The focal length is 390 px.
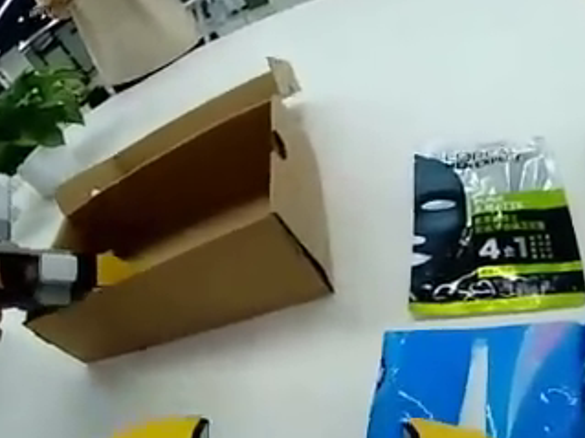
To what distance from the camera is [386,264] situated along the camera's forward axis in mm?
271

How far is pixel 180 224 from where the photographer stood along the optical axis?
424 millimetres

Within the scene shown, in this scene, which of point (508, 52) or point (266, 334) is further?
point (508, 52)

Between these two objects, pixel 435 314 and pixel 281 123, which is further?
pixel 281 123

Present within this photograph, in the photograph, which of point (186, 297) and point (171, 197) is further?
point (171, 197)

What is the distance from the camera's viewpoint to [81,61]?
196.55 inches

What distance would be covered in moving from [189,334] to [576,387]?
0.937ft

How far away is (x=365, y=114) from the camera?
16.23 inches

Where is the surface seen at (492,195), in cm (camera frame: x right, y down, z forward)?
(14.9, -2.0, 26.1)

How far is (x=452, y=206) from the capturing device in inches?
10.76

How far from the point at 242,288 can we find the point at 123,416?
6.62 inches

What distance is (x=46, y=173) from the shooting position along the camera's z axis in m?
0.79

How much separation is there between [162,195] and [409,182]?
0.25 m

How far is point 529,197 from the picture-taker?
0.24 m

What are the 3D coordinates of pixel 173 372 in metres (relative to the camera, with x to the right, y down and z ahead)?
(-0.100, 0.127, 0.293)

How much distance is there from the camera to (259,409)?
237 millimetres

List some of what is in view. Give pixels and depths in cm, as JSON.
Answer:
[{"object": "blue soft pack", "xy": [521, 398], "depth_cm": 12.4}, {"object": "black-and-green face mask pack", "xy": [496, 233], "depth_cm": 23.8}]

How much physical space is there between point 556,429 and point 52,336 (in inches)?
15.73
